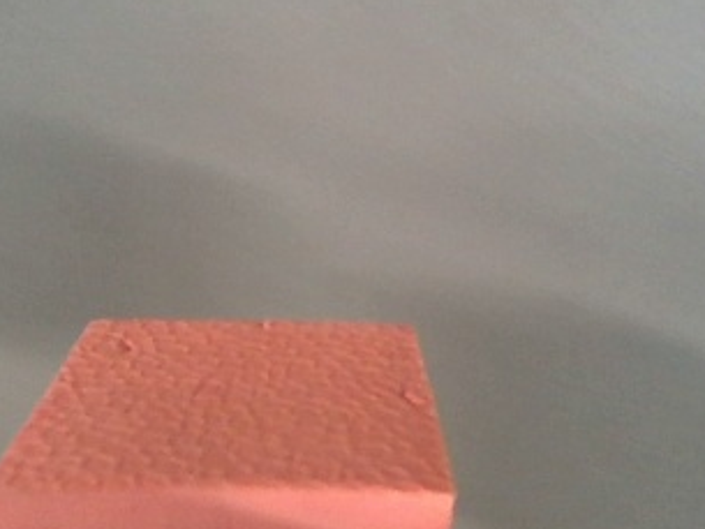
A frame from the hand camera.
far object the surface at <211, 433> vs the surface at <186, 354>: surface at <186, 354>
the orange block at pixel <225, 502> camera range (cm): 11.3
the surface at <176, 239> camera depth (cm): 27.0
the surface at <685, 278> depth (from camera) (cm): 25.9
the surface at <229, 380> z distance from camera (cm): 14.3
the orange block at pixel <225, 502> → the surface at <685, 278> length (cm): 18.4
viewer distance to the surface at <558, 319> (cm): 26.6
